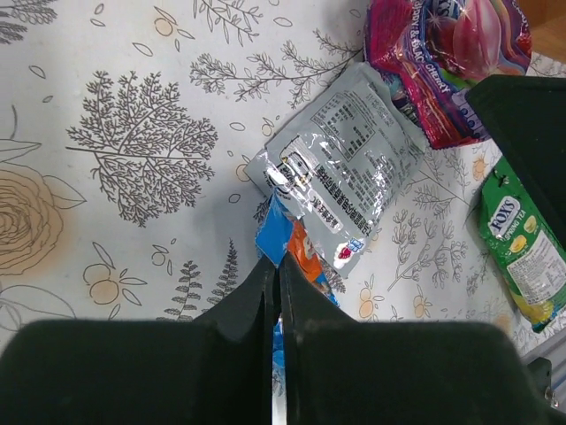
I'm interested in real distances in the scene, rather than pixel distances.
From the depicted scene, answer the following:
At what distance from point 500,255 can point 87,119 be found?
31.3 cm

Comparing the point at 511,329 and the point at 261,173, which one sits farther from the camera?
the point at 511,329

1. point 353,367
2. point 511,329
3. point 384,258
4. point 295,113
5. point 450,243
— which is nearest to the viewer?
point 353,367

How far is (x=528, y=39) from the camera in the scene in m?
0.215

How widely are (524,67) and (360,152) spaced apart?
4.94 inches

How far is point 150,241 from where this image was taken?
0.485 ft

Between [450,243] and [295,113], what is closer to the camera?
[295,113]

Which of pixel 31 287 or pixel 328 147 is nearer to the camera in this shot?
pixel 31 287

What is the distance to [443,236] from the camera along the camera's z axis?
0.268 metres

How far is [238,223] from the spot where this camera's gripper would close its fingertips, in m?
0.033

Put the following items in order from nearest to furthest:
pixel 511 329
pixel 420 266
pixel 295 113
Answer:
pixel 295 113, pixel 420 266, pixel 511 329

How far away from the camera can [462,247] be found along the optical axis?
0.933 ft

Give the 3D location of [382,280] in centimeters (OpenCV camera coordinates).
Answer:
(6.6, 4.2, 23.1)

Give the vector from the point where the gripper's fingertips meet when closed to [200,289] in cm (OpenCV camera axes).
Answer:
(-3.6, 1.5, 1.2)

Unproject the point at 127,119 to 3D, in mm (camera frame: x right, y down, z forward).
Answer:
(-65, -40, 141)

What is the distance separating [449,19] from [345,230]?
0.436 ft

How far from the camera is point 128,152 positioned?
0.141 meters

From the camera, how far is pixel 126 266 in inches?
5.63

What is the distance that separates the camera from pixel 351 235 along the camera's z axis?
20.3 cm

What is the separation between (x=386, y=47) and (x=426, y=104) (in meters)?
0.041

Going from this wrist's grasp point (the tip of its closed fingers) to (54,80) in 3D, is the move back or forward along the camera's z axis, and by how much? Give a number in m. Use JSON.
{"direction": "back", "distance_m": 0.023}

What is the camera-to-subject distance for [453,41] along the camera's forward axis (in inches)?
7.96

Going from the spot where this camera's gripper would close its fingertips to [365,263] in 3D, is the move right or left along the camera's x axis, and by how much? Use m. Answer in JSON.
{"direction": "right", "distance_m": 0.056}

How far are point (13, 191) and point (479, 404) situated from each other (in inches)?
5.84

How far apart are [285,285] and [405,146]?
0.140 meters

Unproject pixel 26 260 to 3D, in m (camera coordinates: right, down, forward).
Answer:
(-0.095, 0.016, 0.124)

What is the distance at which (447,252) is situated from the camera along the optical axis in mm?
273
